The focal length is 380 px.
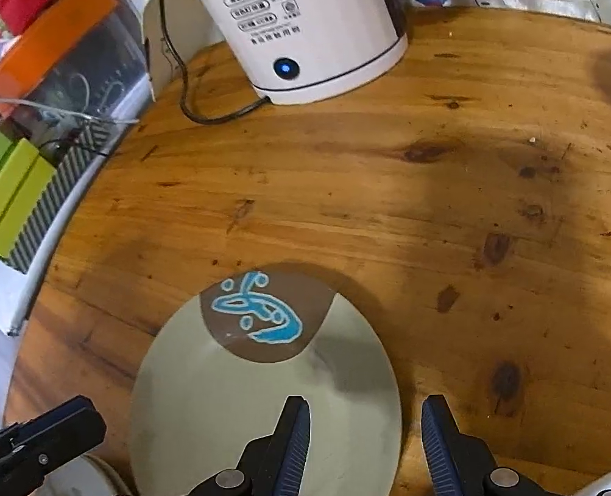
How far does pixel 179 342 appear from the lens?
0.193m

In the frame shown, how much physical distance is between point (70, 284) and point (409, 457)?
0.334 meters

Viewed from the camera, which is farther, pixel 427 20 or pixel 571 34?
pixel 427 20

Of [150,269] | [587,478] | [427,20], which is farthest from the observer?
[427,20]

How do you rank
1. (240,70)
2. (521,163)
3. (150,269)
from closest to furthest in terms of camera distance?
(521,163) → (150,269) → (240,70)

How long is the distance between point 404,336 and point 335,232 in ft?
0.236

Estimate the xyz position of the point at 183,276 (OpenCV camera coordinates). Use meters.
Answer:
(-0.082, 0.017, 0.242)

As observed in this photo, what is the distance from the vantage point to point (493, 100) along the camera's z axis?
217mm

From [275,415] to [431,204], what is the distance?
0.439 ft

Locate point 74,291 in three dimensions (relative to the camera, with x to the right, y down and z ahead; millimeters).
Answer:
(-221, 30, 305)

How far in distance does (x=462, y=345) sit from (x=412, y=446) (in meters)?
0.049

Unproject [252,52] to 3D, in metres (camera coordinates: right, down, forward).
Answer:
(-0.045, -0.152, 0.261)

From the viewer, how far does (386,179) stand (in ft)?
0.699

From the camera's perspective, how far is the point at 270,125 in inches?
11.42

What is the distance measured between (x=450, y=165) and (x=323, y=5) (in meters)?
0.142

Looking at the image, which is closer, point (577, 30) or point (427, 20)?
point (577, 30)

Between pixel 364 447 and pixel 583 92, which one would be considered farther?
pixel 583 92

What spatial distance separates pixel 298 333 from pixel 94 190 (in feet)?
1.147

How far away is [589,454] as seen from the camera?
0.328 feet

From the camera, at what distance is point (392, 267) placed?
0.182 metres

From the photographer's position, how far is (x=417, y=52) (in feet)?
0.910

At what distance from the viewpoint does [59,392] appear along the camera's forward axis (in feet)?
0.825

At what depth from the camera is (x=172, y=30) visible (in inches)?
16.25
